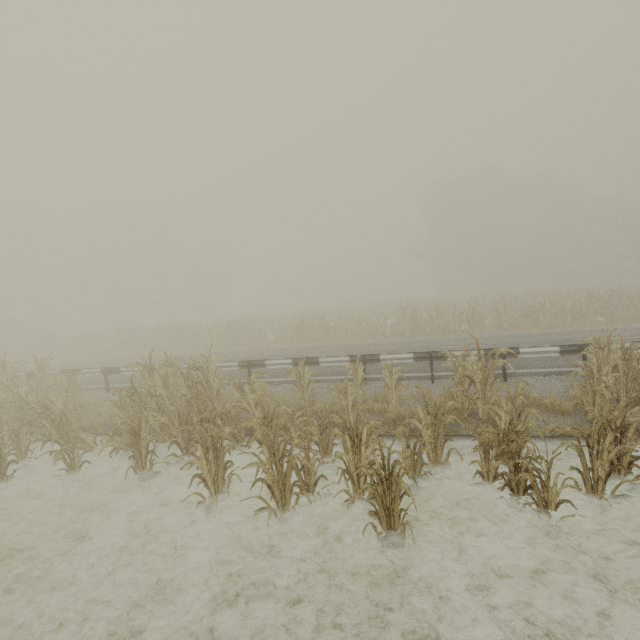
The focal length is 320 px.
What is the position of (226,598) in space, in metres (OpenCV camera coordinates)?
(-1.23, 3.65, 4.20)

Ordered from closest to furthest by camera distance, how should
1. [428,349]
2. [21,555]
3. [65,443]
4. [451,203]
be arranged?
1. [21,555]
2. [65,443]
3. [428,349]
4. [451,203]

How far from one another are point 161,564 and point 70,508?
3.14 meters

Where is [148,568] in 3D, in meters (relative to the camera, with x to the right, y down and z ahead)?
(-2.58, 3.73, 4.80)

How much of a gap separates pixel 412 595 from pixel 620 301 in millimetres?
24037

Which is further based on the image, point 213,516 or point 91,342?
point 91,342

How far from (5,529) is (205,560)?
438 centimetres

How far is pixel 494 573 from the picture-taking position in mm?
4184

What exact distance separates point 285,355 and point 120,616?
11407 millimetres

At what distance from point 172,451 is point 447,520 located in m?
6.38

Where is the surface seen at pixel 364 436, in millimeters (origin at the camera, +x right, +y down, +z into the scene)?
(690, 1806, 4961)

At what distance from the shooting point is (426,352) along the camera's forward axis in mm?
9992

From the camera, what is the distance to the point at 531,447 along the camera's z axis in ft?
20.7

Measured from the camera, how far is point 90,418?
29.3 ft

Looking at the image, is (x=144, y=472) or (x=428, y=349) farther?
(x=428, y=349)

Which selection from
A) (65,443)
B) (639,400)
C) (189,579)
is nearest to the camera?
(189,579)

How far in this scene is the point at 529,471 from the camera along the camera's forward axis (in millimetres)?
4812

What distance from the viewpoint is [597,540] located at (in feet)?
14.9

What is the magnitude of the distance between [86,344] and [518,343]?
99.1 feet

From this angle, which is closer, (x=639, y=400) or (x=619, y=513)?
(x=619, y=513)

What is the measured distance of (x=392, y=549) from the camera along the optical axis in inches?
173
